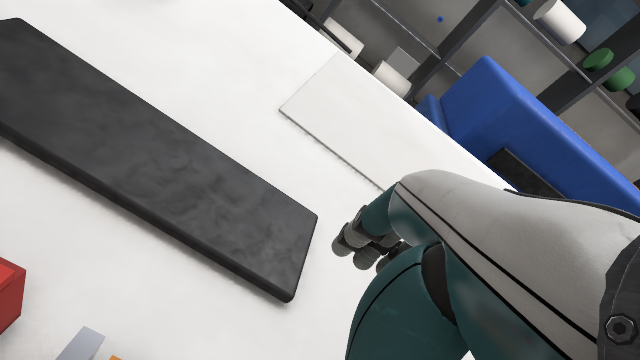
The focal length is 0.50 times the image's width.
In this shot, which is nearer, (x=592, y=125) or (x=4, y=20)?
(x=4, y=20)

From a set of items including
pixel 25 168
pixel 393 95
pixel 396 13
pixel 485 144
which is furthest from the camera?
pixel 396 13

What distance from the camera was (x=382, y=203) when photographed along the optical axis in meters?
0.152

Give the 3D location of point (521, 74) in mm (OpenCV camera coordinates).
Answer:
(2349, -1230, 3831)

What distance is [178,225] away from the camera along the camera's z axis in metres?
0.416

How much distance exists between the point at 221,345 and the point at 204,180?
226mm

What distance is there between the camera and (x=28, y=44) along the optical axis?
0.459m

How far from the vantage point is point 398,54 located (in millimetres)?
1375

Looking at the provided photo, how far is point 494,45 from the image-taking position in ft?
12.200

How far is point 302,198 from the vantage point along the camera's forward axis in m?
0.625

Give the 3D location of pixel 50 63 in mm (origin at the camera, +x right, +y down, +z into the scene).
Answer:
(-377, -163, 460)

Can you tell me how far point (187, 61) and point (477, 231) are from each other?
0.742 metres

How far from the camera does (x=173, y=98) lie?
1.950 feet

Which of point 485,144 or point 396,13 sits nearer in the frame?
point 485,144

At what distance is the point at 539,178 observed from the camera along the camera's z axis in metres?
1.782

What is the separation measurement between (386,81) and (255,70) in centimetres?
283.9

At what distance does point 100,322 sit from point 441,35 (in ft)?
13.784

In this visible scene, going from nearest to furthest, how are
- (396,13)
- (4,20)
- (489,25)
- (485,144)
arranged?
(4,20), (485,144), (396,13), (489,25)

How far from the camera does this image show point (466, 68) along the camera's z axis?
3.909 metres

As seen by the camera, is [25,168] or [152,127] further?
[152,127]

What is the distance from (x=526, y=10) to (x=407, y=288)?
4419mm

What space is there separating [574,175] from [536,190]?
194 millimetres

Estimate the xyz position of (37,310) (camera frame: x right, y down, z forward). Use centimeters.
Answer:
(-26.1, 12.1, 30.4)
